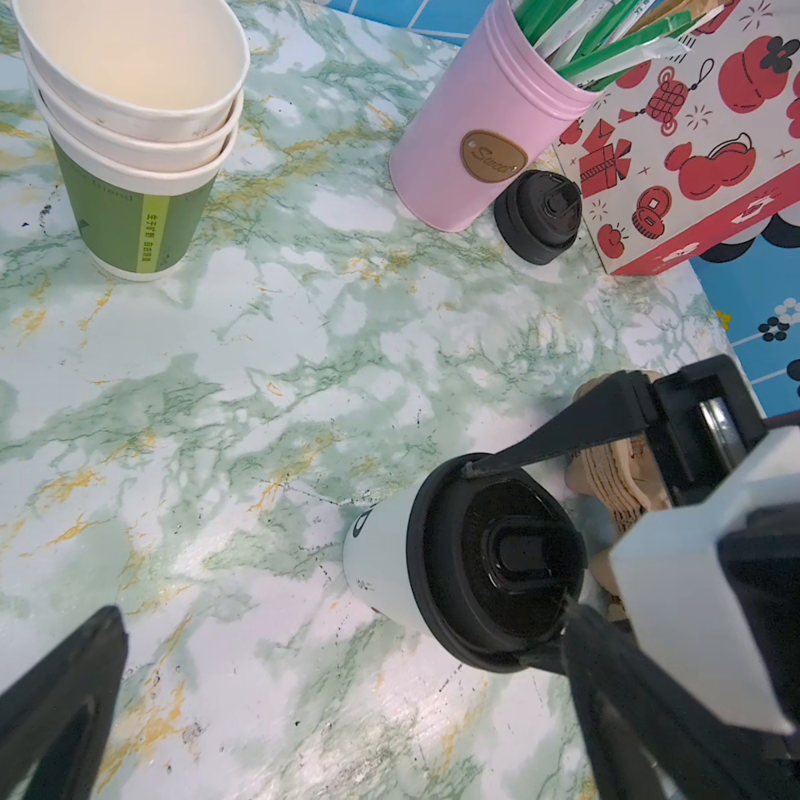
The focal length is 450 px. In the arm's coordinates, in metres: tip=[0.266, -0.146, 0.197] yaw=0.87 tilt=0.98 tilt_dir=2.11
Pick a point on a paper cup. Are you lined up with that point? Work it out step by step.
Paper cup: at (139, 209)
Going straight down, the gripper lands at: (191, 609)
Error right in the picture: about -0.061 m
Error up in the picture: about 0.168 m
Picture right, in the arm's axes = (cos(yaw), sin(yaw)) = (cos(0.87), sin(0.87)) = (0.645, 0.764)
Picture up, in the arm's axes = (-sin(yaw), cos(yaw)) = (-0.764, 0.645)
Move = error right * picture right + error up * picture up = -0.061 * (0.645, 0.764) + 0.168 * (-0.764, 0.645) = (-0.168, 0.062) m
Target = tip + move = (0.266, -0.146) + (-0.168, 0.062) = (0.098, -0.084) m
Length of the move = sqrt((-0.168)^2 + 0.062^2) = 0.179 m
Lined up (within 0.02 m)? 0.179 >= 0.02, so no
